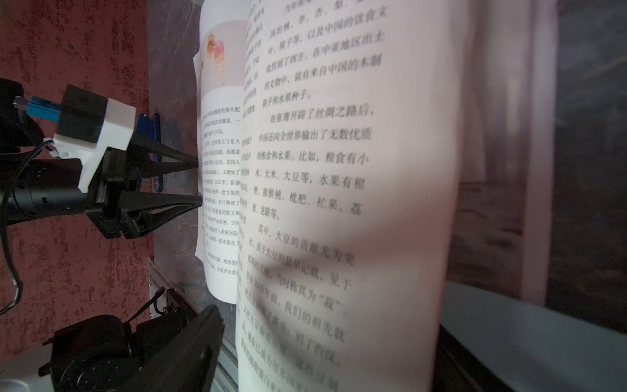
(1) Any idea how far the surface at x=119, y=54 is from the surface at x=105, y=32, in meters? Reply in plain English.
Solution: Taking depth into account, the surface at x=119, y=54 and the surface at x=105, y=32 are 0.047 m apart.
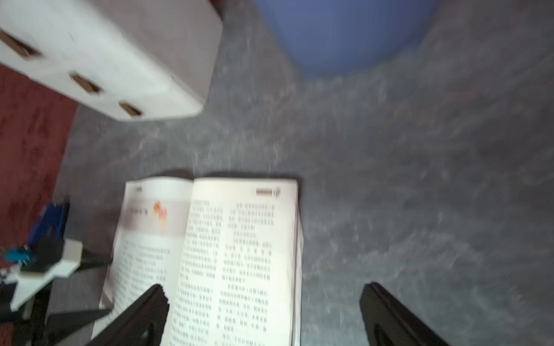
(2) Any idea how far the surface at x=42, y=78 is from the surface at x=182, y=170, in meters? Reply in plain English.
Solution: Taking depth into account, the surface at x=42, y=78 and the surface at x=182, y=170 are 0.262 m apart.
